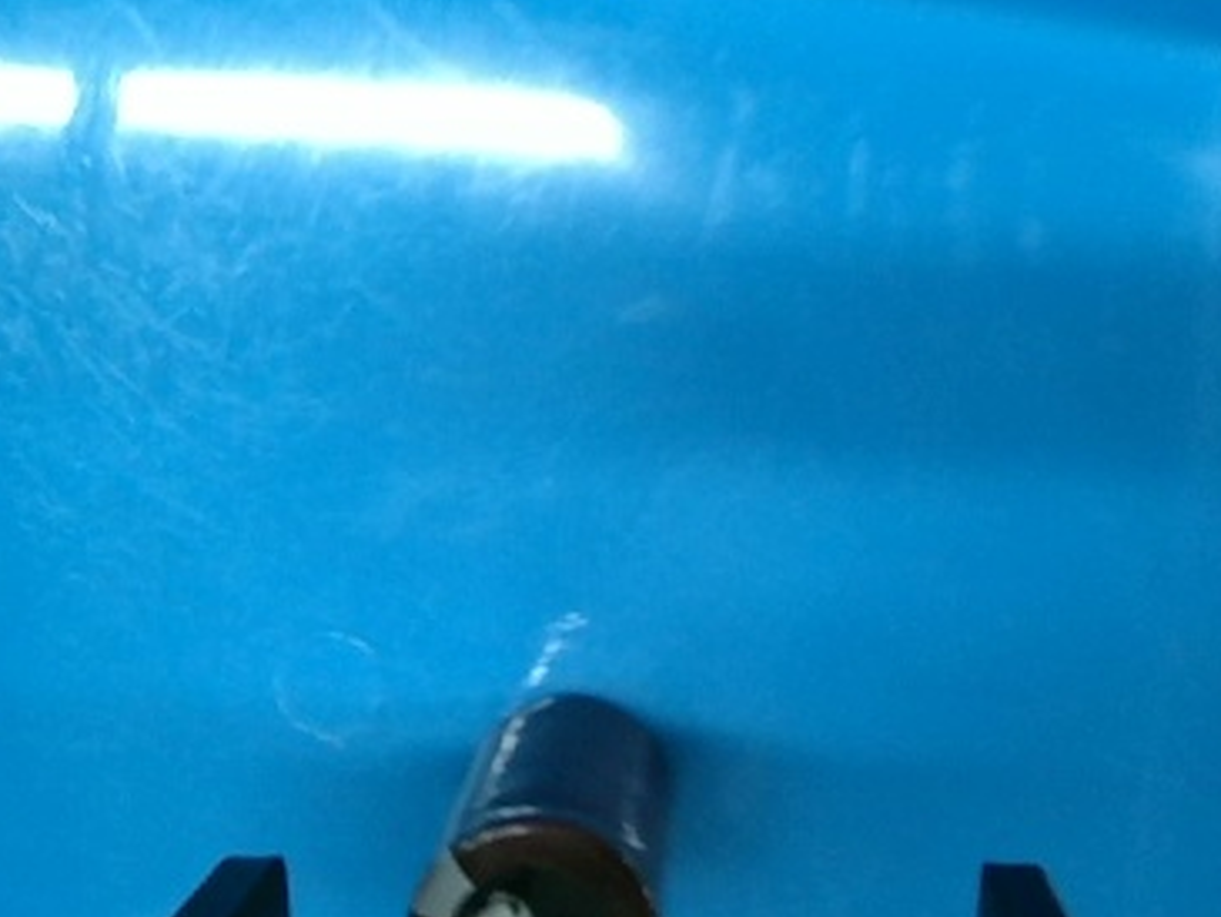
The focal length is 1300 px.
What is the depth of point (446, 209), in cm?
17.8
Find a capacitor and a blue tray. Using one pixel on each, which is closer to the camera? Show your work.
Capacitor: pixel (536, 911), depth ≈ 15.3 cm
Blue tray: pixel (372, 192), depth ≈ 17.8 cm
Depths: 15.3 < 17.8
Closer: capacitor
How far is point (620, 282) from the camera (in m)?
0.18
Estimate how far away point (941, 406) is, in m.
0.18
